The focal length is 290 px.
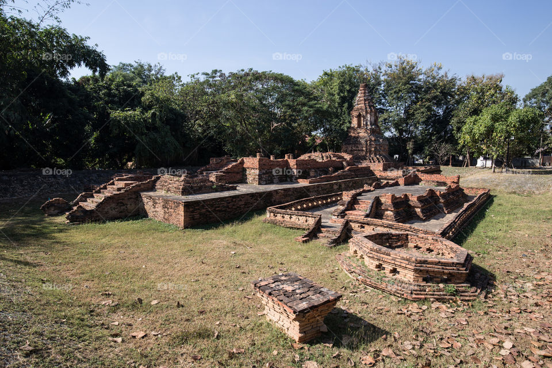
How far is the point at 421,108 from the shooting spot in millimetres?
31156

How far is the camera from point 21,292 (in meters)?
4.32

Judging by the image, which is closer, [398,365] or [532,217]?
[398,365]

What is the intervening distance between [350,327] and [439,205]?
9.74 m

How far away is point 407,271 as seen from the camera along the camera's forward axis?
18.0 ft

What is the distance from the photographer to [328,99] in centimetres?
3222

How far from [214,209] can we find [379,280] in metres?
6.34

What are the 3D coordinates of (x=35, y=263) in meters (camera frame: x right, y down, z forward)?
(-4.85, 1.60, 5.86)

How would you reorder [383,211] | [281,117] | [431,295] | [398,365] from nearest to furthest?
[398,365] < [431,295] < [383,211] < [281,117]

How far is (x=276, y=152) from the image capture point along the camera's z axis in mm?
29703

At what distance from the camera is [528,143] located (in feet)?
75.7

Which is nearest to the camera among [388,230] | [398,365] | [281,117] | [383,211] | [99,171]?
[398,365]

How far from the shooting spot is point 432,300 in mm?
5066

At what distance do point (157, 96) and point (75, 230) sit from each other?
14.9 m

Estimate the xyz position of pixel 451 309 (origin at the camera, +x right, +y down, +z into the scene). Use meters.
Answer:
(2.90, 2.07, 4.79)

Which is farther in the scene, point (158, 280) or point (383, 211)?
point (383, 211)

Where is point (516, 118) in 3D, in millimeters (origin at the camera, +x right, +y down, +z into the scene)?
(17586, -4823, 21266)

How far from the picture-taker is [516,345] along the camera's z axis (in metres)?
3.87

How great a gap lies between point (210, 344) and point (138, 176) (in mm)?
10956

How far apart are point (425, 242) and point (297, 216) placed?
3.98 meters

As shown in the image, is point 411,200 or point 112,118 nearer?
point 411,200

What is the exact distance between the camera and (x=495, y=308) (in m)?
4.84

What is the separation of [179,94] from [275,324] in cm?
2662
